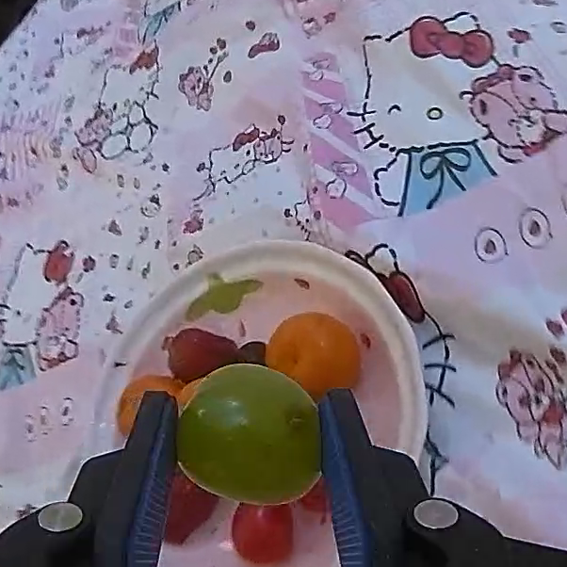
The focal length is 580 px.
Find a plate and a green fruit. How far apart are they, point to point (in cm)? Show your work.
Plate: at (236, 294), depth ≈ 32.6 cm
Green fruit: at (248, 434), depth ≈ 11.5 cm
Gap in the image plane ≈ 1.8 cm
Depth gap = 32.6 − 11.5 = 21.1 cm
Straight-line distance = √(gap in the image plane² + depth gap²) = √(1.8² + 21.1²) = 21.2 cm
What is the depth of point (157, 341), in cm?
33.8
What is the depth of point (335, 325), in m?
0.26
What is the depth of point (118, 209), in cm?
43.0
